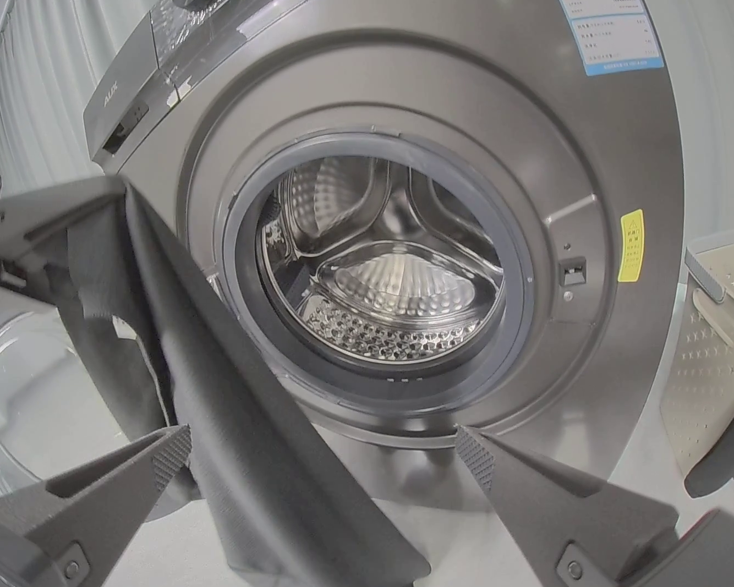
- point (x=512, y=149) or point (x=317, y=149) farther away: Point (x=317, y=149)
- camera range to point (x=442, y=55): 15.3cm
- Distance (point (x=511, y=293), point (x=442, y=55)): 18.3cm
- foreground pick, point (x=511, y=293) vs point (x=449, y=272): Point (x=511, y=293)
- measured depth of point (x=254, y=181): 23.7cm
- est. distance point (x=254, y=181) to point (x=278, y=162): 3.3cm
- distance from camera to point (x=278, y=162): 22.2cm
